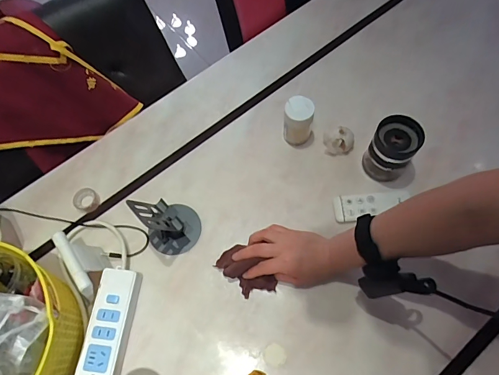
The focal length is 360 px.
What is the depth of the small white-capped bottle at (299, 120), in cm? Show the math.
Edges: (301, 95), (293, 145)
Physical size ≈ 8.9 cm
Size in pixels = √((301 - 293)² + (145 - 95)²) = 51 px
Depth = focal length · physical size / size in pixels = 360 · 8.9 / 51 = 62.8 cm
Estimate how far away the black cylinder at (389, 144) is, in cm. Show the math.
Edges: (412, 118), (370, 177)
Physical size ≈ 12.2 cm
Size in pixels = √((412 - 370)² + (177 - 118)²) = 72 px
Depth = focal length · physical size / size in pixels = 360 · 12.2 / 72 = 61.0 cm
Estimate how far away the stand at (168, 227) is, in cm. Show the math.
Edges: (126, 200), (197, 240)
Physical size ≈ 12.5 cm
Size in pixels = √((197 - 126)² + (240 - 200)²) = 81 px
Depth = focal length · physical size / size in pixels = 360 · 12.5 / 81 = 55.6 cm
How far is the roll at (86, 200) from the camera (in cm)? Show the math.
Edges: (72, 200), (100, 200)
Physical size ≈ 4.8 cm
Size in pixels = 100 - 72 = 28 px
Depth = focal length · physical size / size in pixels = 360 · 4.8 / 28 = 61.7 cm
